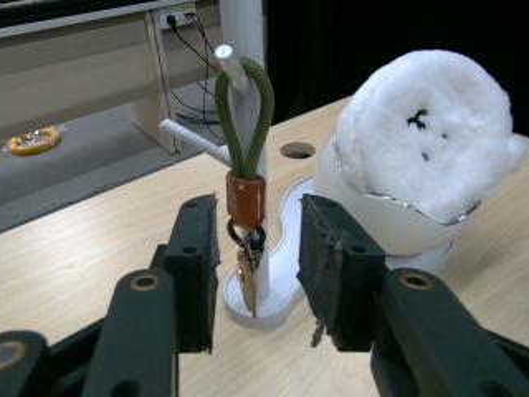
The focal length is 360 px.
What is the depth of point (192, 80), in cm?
172.2
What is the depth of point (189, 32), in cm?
158.8
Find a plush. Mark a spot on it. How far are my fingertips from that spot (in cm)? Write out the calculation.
Where the fingertips would meet: at (260, 222), depth ≈ 11.4 cm
Plush: at (430, 148), depth ≈ 27.6 cm
Ahead = object depth - fingertip depth = 27.6 - 11.4 = 16.2 cm
Right of the fingertips ≈ 14.6 cm
Down from the fingertips ≈ -4.7 cm
Straight-line distance = sqrt(ahead^2 + right^2 + down^2) = sqrt(16.2^2 + 14.6^2 + (-4.7)^2) = 22.3 cm
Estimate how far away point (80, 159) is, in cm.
188.6
